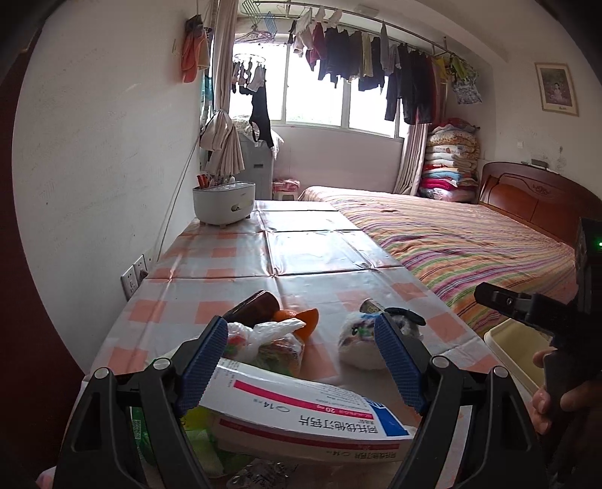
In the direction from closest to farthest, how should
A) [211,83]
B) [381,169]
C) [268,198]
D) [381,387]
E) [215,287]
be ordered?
[381,387] < [215,287] < [211,83] < [268,198] < [381,169]

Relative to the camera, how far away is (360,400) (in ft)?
0.50

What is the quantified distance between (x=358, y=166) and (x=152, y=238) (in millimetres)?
2603

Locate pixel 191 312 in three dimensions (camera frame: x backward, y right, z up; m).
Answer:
(-0.314, -0.165, -0.086)

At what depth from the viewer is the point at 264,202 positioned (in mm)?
1014

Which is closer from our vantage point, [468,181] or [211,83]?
[211,83]

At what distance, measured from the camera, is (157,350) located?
0.24 metres

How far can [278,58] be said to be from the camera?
6.645 ft

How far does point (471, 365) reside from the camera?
0.23 m

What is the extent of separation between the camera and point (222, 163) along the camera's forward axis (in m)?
1.63

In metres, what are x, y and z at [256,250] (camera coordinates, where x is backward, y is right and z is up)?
(-0.541, -0.106, 0.013)

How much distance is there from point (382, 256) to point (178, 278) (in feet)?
1.52

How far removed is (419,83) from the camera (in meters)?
1.84

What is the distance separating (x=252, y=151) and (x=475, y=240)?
6.118 ft

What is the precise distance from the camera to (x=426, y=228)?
2.600 feet

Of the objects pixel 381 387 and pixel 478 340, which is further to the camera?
pixel 478 340

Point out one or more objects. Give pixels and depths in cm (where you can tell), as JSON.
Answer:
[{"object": "checked table", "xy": [324, 256], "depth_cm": 53.3}, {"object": "white plush toy", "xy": [358, 339], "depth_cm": 23.2}, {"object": "white medicine box", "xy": [301, 418], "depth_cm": 12.0}, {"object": "pale bin", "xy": [512, 350]}]

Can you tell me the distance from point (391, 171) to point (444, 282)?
9.324 ft
